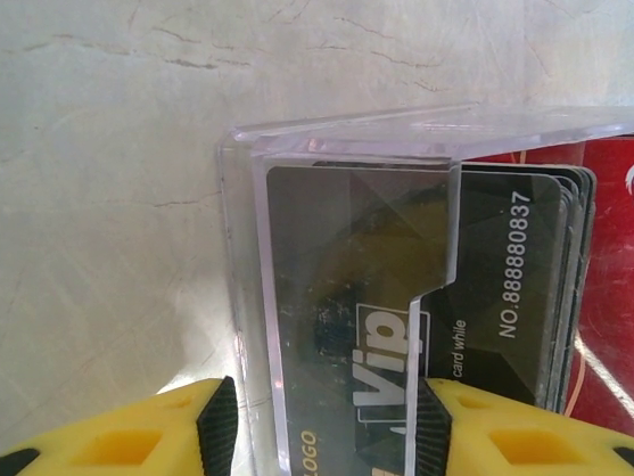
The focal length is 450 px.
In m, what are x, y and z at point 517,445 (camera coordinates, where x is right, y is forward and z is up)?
(0.031, 0.070, -0.033)

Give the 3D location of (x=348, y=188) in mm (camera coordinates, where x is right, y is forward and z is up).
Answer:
(6, 80, 9)

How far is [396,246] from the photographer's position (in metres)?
0.08

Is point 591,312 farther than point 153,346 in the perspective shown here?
Yes

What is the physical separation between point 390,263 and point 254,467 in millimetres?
75

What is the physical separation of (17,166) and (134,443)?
0.157ft

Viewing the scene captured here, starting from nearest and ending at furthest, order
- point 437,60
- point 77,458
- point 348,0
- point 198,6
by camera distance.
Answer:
point 77,458 < point 198,6 < point 348,0 < point 437,60

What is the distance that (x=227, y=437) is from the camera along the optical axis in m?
0.09

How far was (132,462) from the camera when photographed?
0.233 feet

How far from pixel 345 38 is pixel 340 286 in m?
0.06

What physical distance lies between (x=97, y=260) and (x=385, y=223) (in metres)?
0.05

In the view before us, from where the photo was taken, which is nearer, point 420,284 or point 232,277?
point 420,284

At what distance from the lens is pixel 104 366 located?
0.288 feet

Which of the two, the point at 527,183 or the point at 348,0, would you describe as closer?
the point at 527,183

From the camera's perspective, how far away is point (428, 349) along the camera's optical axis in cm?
8.7

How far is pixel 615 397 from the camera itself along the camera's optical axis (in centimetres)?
12.3

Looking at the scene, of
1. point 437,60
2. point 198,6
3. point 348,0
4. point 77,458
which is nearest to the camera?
point 77,458

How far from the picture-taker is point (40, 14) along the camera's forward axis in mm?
69

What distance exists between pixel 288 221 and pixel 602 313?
0.292ft

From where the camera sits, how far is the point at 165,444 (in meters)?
0.06

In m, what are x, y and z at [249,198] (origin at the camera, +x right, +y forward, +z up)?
(-0.015, 0.100, 0.009)

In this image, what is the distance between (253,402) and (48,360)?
5.1 centimetres

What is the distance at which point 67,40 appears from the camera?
0.235 feet
